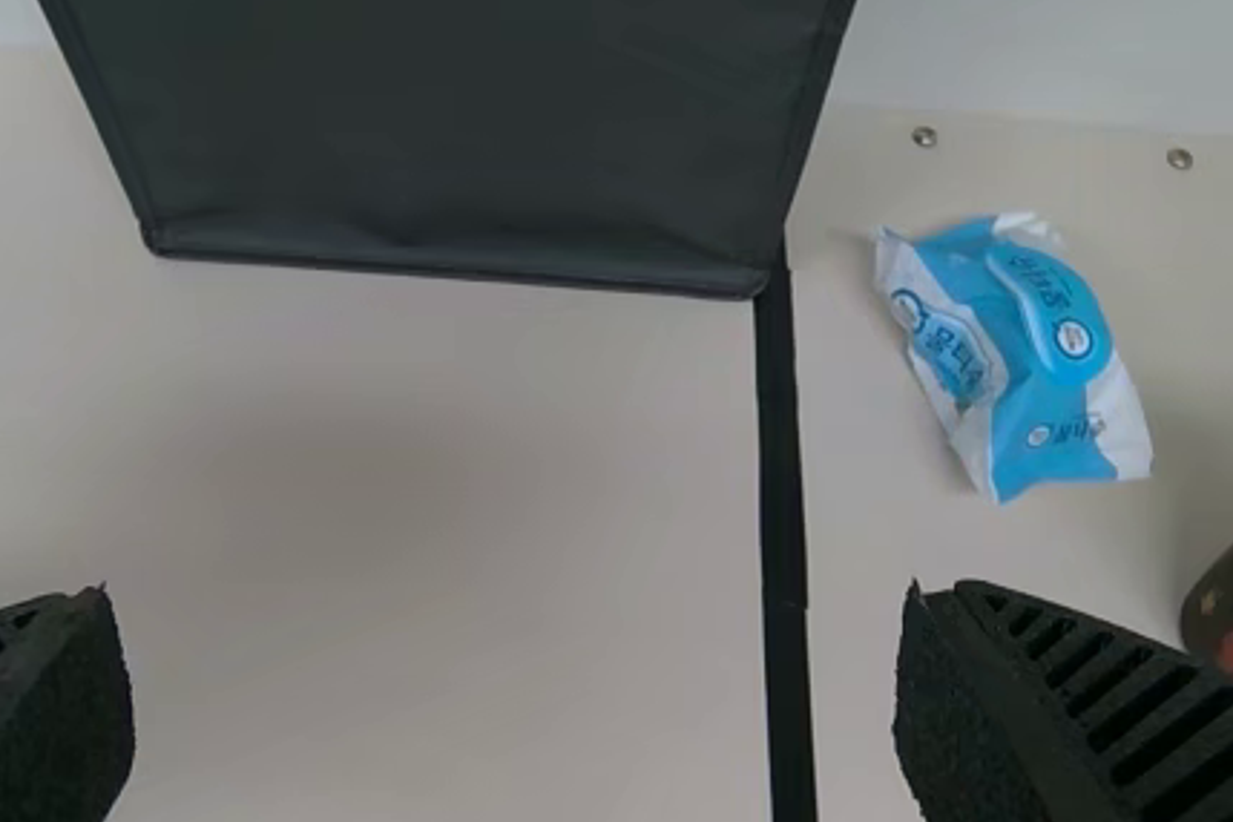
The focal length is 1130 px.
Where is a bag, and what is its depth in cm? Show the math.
Position in the image: (544, 70)
Edges: (76, 77), (829, 77)
Size in pixels = 829 - 76 = 753 px
Actual size: about 29.3 cm
Depth = focal length * actual size / size in pixels = 1130 * 29.3 / 753 = 44.0 cm
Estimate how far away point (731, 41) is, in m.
0.415
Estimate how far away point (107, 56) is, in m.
0.430
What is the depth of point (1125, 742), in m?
0.085
